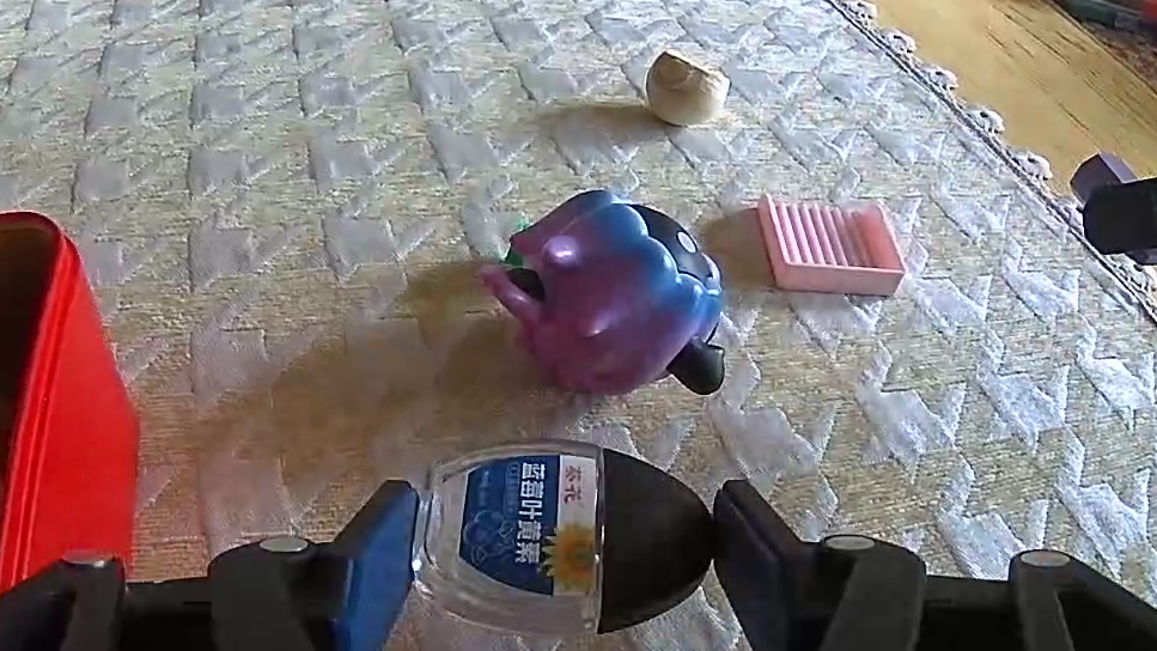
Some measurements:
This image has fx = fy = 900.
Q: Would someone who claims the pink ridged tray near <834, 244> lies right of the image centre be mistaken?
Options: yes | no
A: no
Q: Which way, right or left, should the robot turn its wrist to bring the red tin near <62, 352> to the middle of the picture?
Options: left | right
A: left
